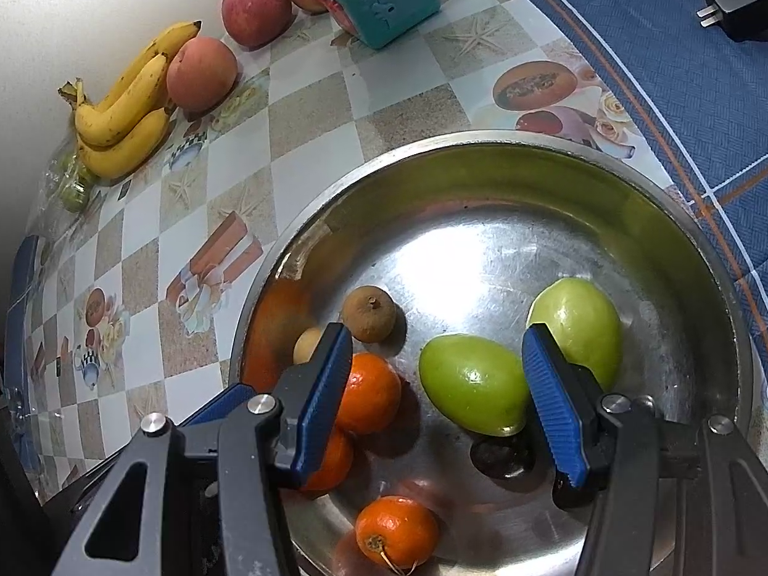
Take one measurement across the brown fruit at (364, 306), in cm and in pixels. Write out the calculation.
Actual span ≈ 2.6 cm
Edge pixels: (352, 290), (387, 336)
Apparent span = √((387 - 352)² + (336 - 290)²) = 58 px
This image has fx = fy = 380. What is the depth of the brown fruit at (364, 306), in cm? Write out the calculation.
Distance from the camera = focal length × actual span / apparent span = 380 × 2.6 / 58 = 17.0 cm
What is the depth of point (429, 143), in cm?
17.6
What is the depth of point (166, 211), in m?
0.267
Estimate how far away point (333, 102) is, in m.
0.250
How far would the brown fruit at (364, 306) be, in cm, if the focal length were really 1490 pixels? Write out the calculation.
Distance from the camera = focal length × actual span / apparent span = 1490 × 2.6 / 58 = 66.8 cm
